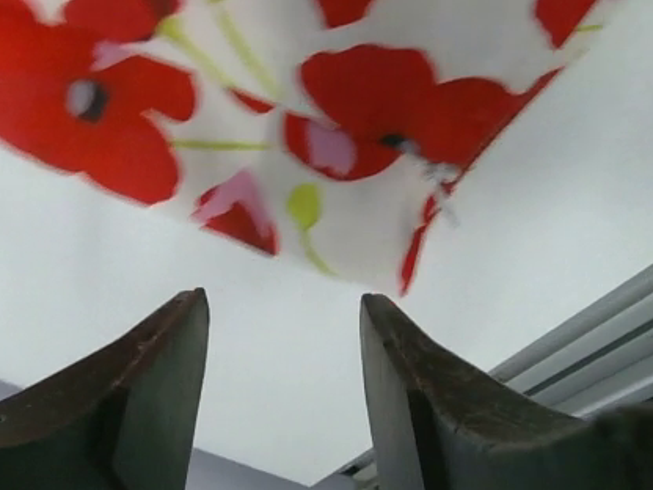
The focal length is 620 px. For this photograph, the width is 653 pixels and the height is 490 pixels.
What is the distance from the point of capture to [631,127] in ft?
0.488

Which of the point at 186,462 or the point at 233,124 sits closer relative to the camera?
the point at 186,462

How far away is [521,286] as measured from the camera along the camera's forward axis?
205 millimetres

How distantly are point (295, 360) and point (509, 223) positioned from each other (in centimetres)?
13.3

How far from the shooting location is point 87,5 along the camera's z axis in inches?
5.87

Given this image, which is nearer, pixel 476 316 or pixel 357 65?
pixel 357 65

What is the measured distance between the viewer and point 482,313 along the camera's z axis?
0.221 metres

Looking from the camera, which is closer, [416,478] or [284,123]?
[416,478]

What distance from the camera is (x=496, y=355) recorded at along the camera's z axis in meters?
0.243

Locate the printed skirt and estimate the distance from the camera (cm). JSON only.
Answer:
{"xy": [113, 117], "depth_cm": 17.8}

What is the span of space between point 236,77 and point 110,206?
0.270 ft

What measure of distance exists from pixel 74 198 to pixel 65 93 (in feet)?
0.166

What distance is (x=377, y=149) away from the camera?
16.9cm

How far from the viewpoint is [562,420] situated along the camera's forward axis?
7.4 centimetres

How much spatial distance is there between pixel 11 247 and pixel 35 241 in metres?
0.016

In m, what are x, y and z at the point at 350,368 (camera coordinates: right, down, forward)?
(0.011, 0.055, 0.275)

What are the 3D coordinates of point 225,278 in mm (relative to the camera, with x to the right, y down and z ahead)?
(-39, 13, 236)

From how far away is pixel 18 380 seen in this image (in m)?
0.382
